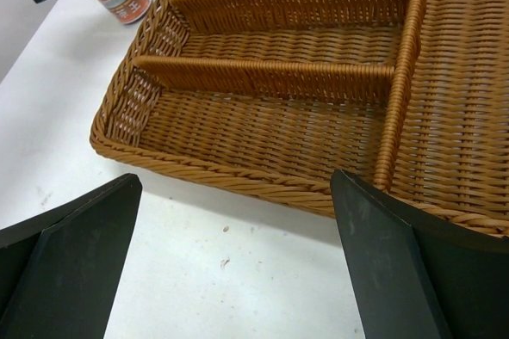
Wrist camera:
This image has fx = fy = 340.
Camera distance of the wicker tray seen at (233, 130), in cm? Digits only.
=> 32.5
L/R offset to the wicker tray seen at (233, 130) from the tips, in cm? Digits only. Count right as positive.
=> -0.6
